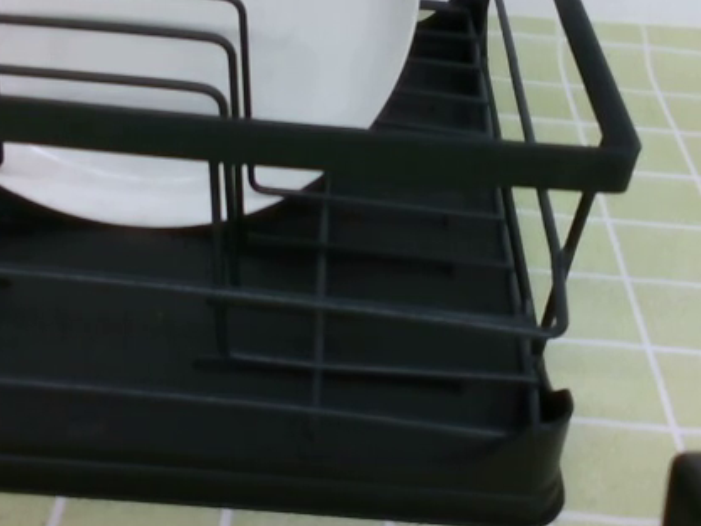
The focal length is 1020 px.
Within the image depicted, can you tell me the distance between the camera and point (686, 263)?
0.43 meters

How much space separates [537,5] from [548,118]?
0.11 m

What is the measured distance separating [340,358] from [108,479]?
0.278ft

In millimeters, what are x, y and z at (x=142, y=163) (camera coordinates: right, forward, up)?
(-81, 393, 38)

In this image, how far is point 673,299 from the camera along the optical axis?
1.345 ft

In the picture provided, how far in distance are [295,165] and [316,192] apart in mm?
158

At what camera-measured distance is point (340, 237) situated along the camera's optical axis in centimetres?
39.4

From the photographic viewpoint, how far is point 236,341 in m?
0.35

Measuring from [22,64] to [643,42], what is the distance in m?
0.35

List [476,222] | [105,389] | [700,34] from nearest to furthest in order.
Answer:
1. [105,389]
2. [476,222]
3. [700,34]

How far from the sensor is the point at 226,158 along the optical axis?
0.805 ft

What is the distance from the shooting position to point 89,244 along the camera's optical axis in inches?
14.94

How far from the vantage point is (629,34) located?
1.881ft

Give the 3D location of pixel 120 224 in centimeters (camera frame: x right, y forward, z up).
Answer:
(-8.8, 38.9, 1.5)

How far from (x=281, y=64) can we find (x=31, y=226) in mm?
112

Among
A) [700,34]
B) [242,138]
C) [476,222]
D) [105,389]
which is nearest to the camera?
[242,138]

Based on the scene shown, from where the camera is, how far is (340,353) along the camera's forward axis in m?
0.35

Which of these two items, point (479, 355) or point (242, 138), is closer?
point (242, 138)

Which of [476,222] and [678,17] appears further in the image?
[678,17]

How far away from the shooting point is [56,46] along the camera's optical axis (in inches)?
14.48

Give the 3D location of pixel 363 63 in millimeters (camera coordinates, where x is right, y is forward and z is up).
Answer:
(5, 364, 72)

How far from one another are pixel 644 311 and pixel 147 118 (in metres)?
0.24
